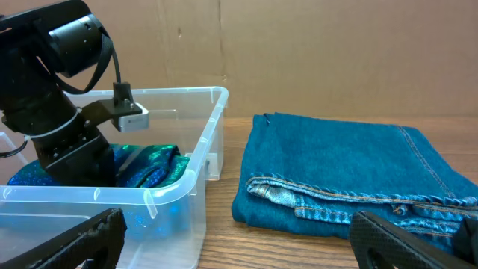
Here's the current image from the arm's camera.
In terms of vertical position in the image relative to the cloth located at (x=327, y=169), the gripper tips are further down.
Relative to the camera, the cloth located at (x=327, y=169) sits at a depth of 339 millimeters.
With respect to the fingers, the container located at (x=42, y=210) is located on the left.
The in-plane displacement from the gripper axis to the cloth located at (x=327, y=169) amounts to 126 millimeters to the right and 115 millimeters down.
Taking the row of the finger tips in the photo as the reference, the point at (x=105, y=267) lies below it.
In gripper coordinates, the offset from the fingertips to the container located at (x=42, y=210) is 165 millimeters to the left, 72 millimeters down and 85 millimeters forward.
